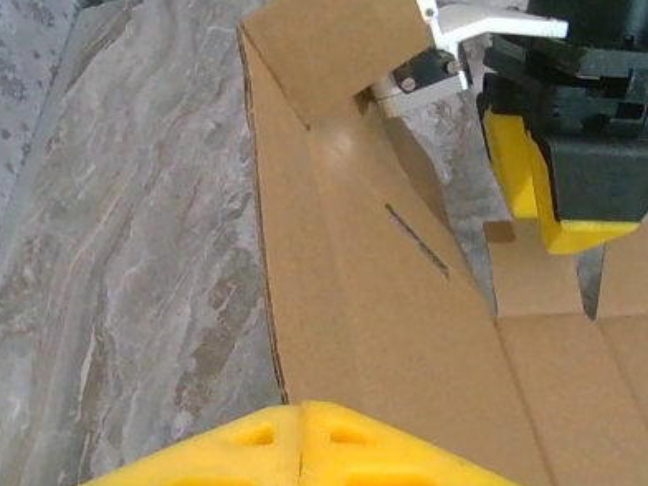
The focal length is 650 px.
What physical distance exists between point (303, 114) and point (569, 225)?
0.14 m

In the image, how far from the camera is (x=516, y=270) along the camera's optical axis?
334 millimetres

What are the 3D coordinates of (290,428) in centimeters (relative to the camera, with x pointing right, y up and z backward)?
(-0.4, -2.3, -8.3)

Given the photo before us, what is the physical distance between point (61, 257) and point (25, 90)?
234 millimetres

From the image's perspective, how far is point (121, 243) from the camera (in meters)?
0.52

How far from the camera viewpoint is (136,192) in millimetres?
541

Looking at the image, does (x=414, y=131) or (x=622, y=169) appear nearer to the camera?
(x=622, y=169)

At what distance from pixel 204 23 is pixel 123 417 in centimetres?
39.6

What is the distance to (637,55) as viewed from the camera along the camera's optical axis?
0.779ft

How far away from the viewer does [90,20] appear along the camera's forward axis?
0.72 meters

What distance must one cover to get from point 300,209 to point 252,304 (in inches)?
11.92

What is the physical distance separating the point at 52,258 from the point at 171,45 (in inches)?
9.80

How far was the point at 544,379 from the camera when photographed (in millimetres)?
312

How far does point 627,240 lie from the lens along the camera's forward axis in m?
0.33

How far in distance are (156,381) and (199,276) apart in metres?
0.08

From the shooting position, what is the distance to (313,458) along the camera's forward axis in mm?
75

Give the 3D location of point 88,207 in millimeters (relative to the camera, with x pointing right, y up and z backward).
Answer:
(-204, 31, -550)

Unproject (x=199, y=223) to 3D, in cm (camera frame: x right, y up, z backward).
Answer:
(-9.7, 1.5, -50.2)

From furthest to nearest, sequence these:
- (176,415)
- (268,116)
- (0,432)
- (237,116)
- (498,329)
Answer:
(237,116) > (0,432) > (176,415) > (498,329) > (268,116)

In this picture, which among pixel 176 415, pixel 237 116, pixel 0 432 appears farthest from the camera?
pixel 237 116

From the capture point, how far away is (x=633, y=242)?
0.33m

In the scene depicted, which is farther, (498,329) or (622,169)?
(498,329)

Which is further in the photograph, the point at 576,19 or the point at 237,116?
the point at 237,116
